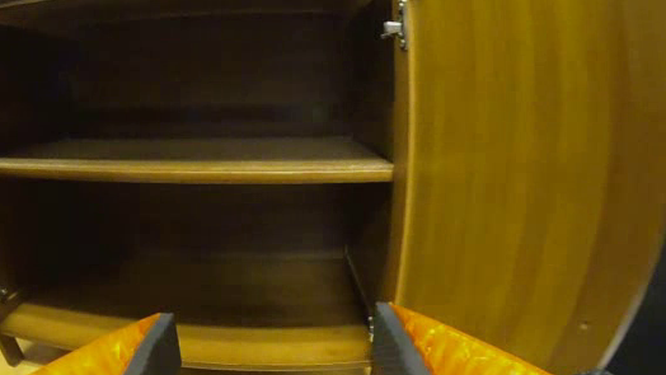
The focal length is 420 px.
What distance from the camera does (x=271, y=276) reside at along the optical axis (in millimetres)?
781

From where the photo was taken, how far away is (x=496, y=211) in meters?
0.269

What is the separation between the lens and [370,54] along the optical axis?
0.518 m

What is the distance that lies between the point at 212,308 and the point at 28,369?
0.377 m

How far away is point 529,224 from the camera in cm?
23.5

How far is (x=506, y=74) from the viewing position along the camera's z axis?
24.2 cm

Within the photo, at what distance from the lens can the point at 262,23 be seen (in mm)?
713

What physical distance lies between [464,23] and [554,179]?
0.152 meters

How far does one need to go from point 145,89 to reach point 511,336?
2.512 feet

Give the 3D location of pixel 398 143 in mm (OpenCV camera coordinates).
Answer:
(70, -52, 423)

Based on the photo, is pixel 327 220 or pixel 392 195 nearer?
pixel 392 195

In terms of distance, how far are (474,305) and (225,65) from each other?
2.151ft

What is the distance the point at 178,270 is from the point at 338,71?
1.820 ft

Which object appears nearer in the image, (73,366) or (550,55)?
(73,366)

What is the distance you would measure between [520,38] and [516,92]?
38 mm

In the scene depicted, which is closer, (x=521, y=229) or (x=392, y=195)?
(x=521, y=229)

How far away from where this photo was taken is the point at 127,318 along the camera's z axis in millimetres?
562

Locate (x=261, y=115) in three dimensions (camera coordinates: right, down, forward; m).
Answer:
(-0.138, -0.159, 0.765)

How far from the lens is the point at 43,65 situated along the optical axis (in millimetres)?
566

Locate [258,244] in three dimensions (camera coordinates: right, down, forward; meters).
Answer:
(-0.157, 0.142, 0.858)

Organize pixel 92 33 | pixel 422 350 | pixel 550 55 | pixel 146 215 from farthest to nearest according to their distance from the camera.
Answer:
pixel 146 215
pixel 92 33
pixel 550 55
pixel 422 350

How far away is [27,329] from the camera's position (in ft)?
1.475

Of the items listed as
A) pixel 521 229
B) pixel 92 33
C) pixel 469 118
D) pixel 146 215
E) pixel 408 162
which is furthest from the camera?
pixel 146 215
